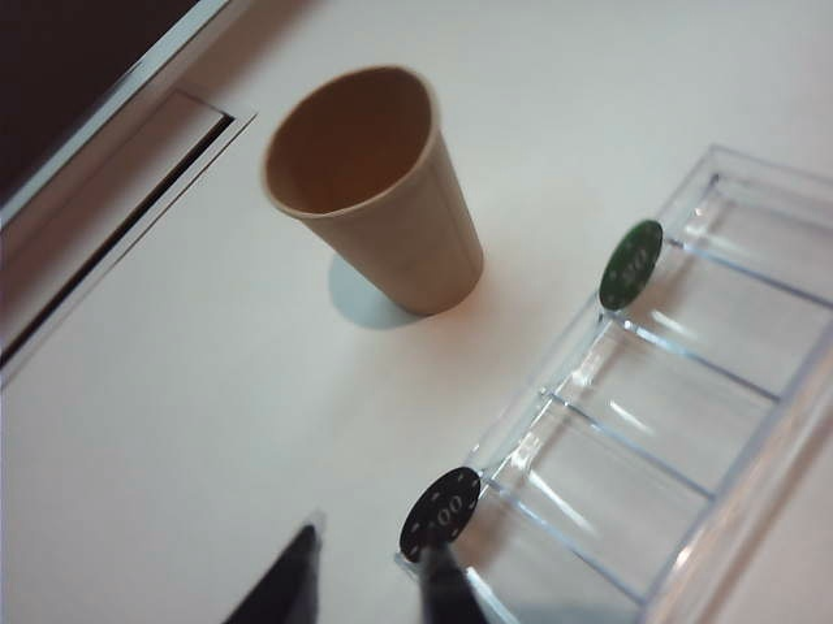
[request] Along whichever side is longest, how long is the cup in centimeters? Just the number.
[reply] 10.0
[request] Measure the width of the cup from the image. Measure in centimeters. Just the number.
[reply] 6.2
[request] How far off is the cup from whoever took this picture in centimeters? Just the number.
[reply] 25.6
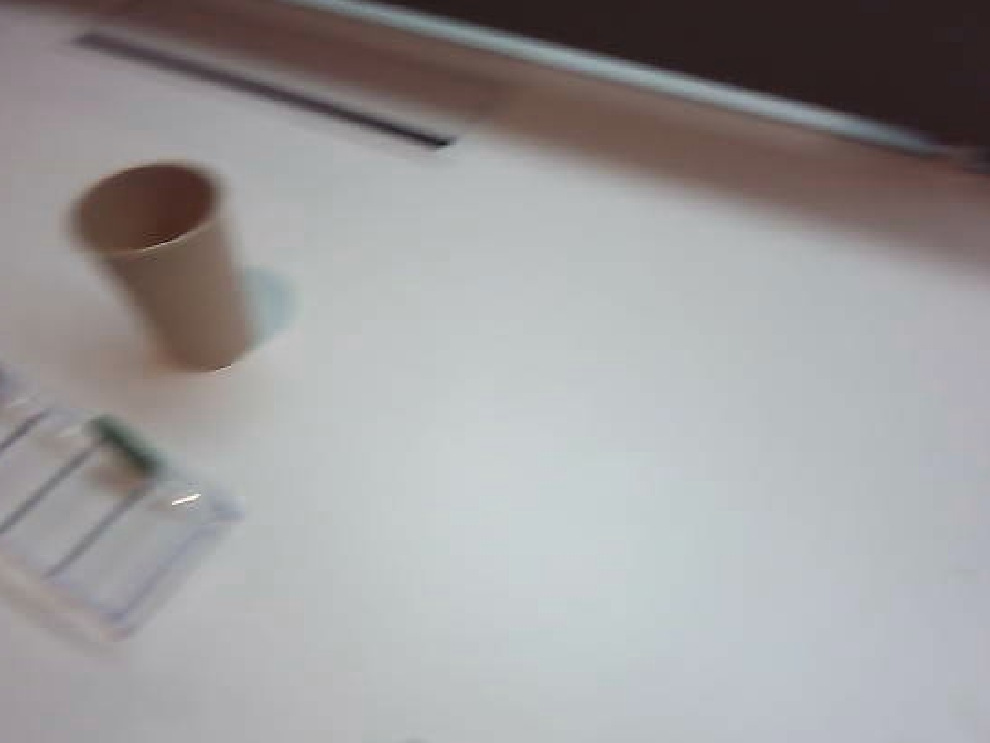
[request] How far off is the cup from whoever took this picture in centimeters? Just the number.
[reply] 44.3
